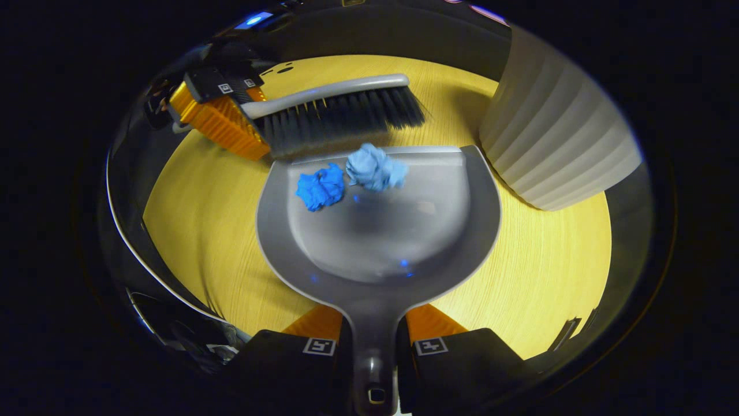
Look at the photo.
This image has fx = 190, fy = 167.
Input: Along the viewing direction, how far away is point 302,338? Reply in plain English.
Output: About 6.5 centimetres from the camera.
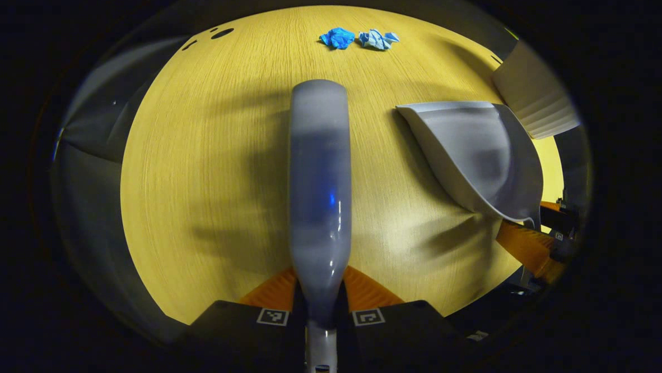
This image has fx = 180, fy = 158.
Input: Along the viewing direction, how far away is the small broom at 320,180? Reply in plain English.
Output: About 10.9 centimetres from the camera.
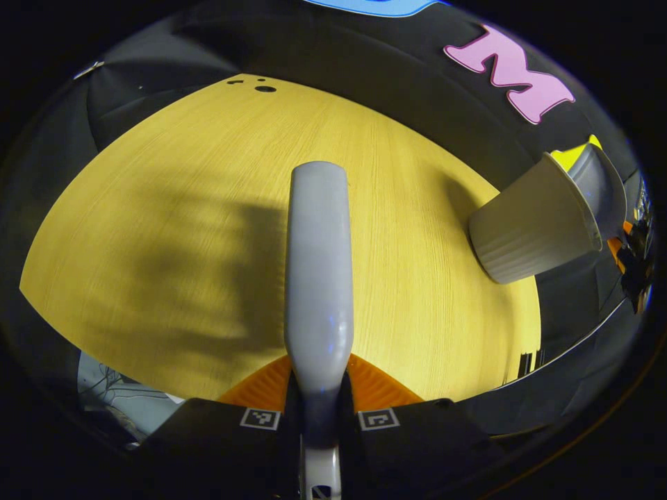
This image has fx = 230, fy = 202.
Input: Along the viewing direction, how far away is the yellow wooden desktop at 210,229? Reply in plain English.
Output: About 21.2 centimetres from the camera.
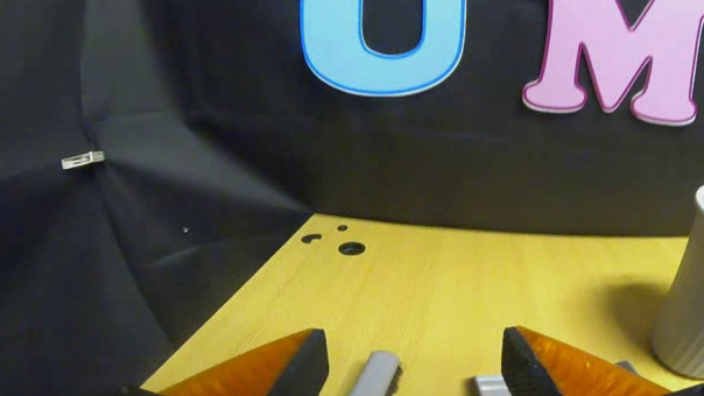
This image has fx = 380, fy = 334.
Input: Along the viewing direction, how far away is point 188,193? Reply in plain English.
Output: About 77.3 centimetres from the camera.
